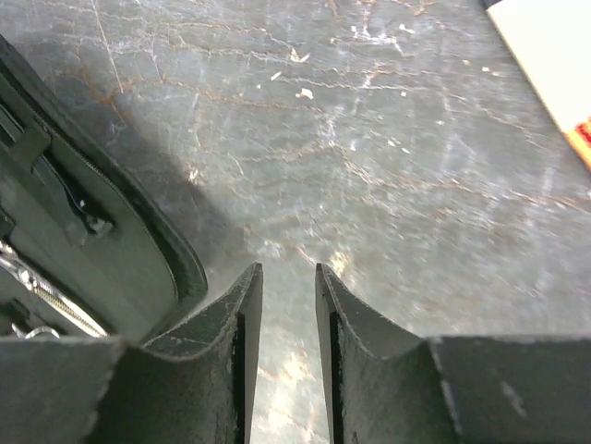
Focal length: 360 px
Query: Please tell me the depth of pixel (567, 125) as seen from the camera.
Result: 23.0 cm
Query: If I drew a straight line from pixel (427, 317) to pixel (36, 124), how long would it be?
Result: 26.2 cm
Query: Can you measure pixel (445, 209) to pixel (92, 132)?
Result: 24.1 cm
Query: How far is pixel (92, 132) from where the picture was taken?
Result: 24.1 cm
